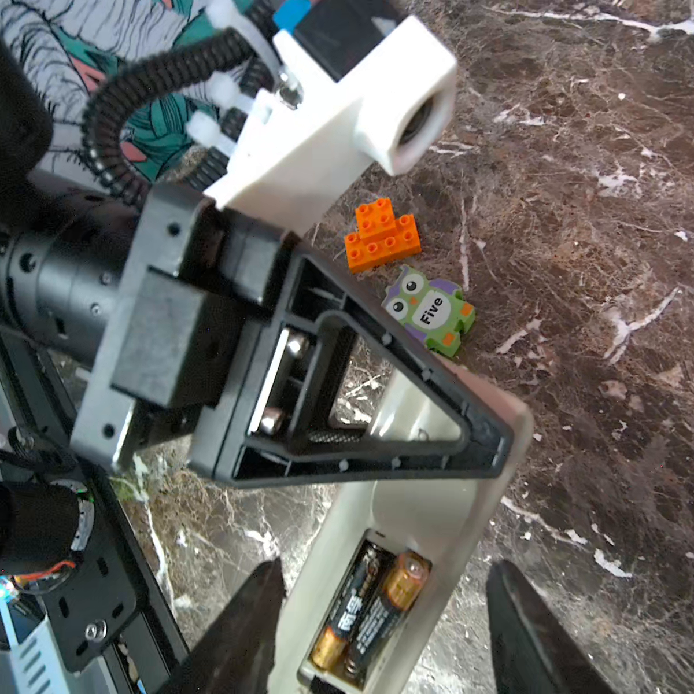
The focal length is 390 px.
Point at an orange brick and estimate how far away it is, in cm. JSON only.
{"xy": [381, 237], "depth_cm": 33.3}
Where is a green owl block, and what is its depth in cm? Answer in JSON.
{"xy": [431, 313], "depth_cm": 29.3}
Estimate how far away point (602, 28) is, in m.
0.361
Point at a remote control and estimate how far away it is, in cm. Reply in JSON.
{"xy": [431, 499], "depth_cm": 12.3}
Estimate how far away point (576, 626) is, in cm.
22.8
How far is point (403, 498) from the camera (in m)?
0.124
